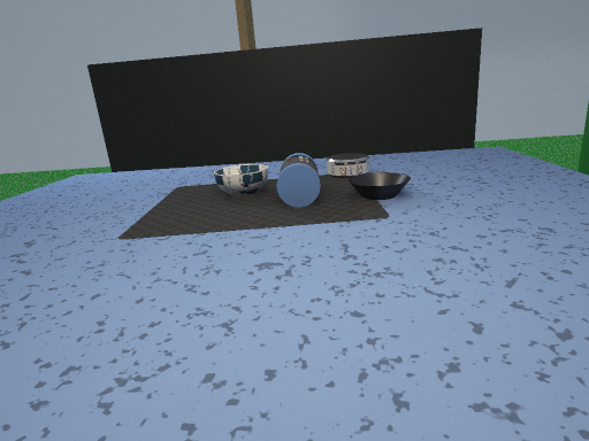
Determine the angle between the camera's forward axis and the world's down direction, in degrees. 72
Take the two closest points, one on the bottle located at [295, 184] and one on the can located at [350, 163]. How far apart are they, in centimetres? 5.6
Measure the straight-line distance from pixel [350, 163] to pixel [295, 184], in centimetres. 20.2
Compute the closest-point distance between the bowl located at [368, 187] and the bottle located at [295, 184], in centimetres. 4.6
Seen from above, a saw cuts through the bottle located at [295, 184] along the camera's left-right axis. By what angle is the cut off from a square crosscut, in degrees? 3
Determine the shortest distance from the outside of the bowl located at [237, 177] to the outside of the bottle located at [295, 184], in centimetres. 2.3
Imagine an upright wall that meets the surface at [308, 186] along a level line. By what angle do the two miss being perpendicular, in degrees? 90
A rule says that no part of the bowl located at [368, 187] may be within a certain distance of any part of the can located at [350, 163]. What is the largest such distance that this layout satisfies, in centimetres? 9.4
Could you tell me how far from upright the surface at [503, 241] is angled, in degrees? 90
